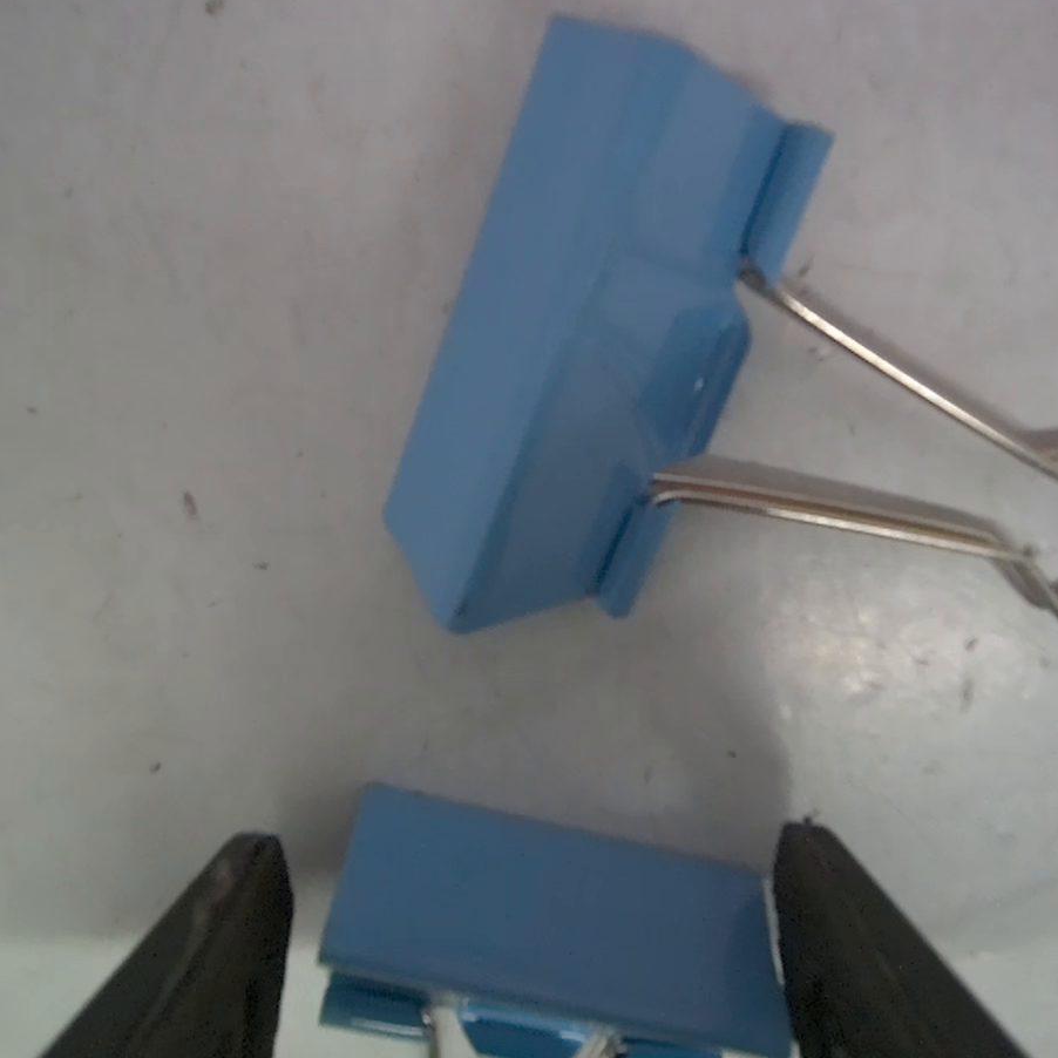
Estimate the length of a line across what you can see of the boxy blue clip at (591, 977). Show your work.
Real size: about 5.2 cm
Edges: (327, 918), (788, 1021)
Size in pixels = sqrt((788 - 327)^2 + (1021 - 918)^2) = 472 px
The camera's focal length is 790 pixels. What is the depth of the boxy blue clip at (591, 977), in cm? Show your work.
Depth = focal length * real size / size in pixels = 790 * 5.2 / 472 = 8.7 cm
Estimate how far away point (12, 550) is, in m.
0.09
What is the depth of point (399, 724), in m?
0.09
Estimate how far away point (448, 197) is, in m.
0.08
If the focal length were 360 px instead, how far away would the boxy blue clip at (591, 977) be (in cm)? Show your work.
Depth = focal length * real size / size in pixels = 360 * 5.2 / 472 = 4.0 cm
